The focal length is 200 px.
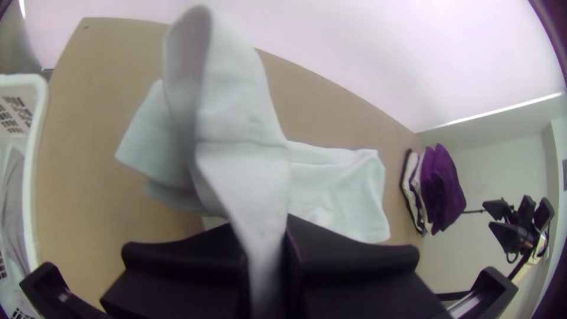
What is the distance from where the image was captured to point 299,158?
1.112ft

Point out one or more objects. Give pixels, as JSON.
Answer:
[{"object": "basket", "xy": [33, 147]}]

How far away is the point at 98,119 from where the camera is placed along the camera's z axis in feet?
0.62

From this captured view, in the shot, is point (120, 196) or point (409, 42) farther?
point (409, 42)

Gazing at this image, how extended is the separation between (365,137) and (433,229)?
50.4 cm

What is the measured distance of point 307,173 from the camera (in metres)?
0.34

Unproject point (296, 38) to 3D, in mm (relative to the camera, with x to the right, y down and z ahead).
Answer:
(72, -328, 458)

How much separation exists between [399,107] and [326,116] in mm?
634

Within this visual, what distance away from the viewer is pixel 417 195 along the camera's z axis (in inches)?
21.24

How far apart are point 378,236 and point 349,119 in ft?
0.94

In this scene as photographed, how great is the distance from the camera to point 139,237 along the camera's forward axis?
0.20 meters

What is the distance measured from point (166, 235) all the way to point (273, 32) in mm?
494

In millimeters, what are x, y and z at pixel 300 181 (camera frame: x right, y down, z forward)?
(52, 29, 331)

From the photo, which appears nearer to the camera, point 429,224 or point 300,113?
point 300,113

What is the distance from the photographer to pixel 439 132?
93.5 centimetres

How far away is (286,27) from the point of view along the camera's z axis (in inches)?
16.65

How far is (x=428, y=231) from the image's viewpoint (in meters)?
0.58

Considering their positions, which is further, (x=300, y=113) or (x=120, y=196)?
(x=300, y=113)
